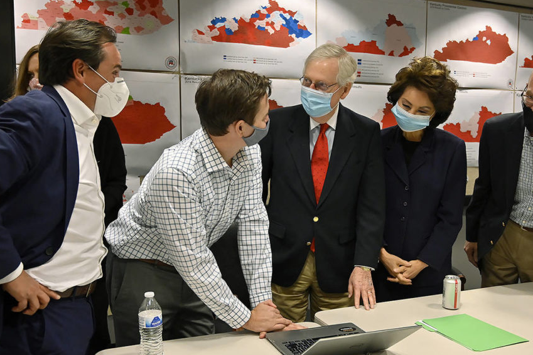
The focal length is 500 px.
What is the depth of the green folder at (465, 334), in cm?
173.9
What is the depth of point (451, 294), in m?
1.979
